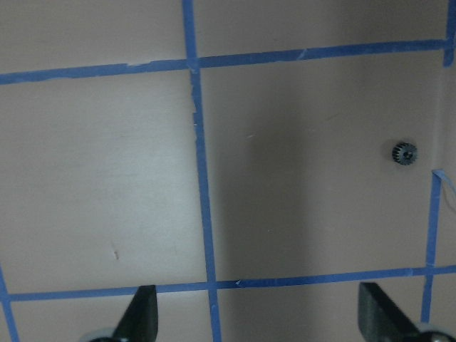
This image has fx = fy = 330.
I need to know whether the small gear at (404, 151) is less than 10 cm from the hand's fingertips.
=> no
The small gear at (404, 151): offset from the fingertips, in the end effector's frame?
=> 16.2 cm right, 5.9 cm up, 18.2 cm forward
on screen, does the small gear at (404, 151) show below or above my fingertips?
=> above
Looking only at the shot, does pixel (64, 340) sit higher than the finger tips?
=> no
